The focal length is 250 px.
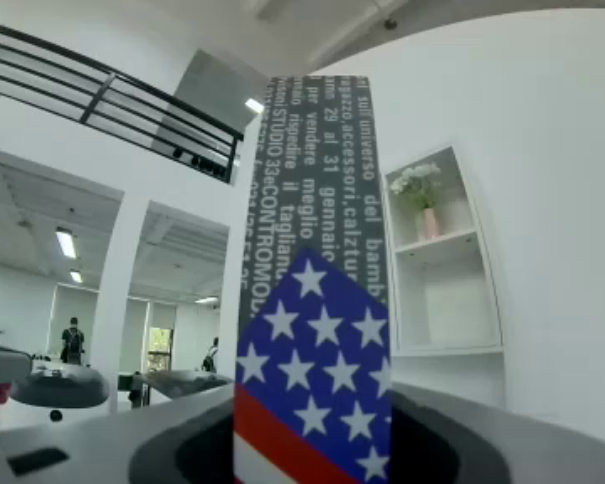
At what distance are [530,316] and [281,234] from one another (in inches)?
34.35

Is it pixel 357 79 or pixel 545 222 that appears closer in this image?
pixel 357 79

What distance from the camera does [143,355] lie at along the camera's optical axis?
5665 mm

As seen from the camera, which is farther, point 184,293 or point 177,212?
point 184,293

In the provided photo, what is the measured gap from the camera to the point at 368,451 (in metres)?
0.057

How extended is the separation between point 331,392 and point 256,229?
0.179 feet

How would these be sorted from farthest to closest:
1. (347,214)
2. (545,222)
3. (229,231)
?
(229,231) → (545,222) → (347,214)

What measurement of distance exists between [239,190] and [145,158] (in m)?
0.882

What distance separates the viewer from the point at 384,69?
138.8 centimetres

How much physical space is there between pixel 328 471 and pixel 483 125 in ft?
3.870

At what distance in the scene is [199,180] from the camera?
2.245 m

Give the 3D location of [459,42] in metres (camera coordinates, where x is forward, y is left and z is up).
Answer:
(1.010, -0.798, 1.065)

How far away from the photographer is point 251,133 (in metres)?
2.669

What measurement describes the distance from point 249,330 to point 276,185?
49 millimetres

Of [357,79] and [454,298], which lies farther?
[454,298]

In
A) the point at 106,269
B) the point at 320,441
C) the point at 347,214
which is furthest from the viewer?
the point at 106,269

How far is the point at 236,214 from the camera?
231.6 centimetres

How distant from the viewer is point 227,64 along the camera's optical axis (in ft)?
10.267

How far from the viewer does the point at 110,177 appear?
67.15 inches

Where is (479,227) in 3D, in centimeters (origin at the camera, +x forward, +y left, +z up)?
(57.9, -46.4, 4.3)

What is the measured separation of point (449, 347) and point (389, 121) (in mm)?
1117

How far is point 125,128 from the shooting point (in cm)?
208.9

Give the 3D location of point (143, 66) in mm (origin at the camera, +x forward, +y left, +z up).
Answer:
(2375, 1827, 2018)
